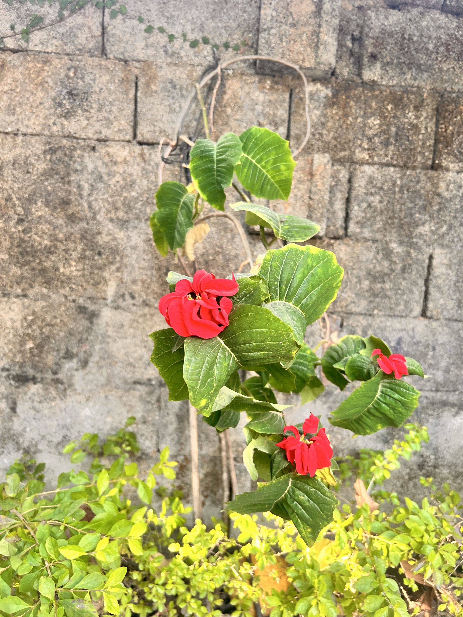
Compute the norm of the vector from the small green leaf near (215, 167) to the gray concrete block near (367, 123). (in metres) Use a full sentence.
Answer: The real-world distance between the small green leaf near (215, 167) and the gray concrete block near (367, 123) is approximately 0.644 m.
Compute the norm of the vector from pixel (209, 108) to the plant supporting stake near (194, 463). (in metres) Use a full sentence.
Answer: The real-world distance between pixel (209, 108) and the plant supporting stake near (194, 463) is approximately 1.045 m.
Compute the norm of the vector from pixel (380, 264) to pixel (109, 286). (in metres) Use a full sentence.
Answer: The real-world distance between pixel (380, 264) and pixel (109, 286) is approximately 0.858 m.
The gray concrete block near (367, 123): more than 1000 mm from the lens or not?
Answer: Yes.
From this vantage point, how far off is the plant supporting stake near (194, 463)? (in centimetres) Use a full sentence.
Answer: The plant supporting stake near (194, 463) has a depth from the camera of 134.0 cm.
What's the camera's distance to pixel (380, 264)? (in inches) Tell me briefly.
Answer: The range from the camera to pixel (380, 264) is 57.7 in.
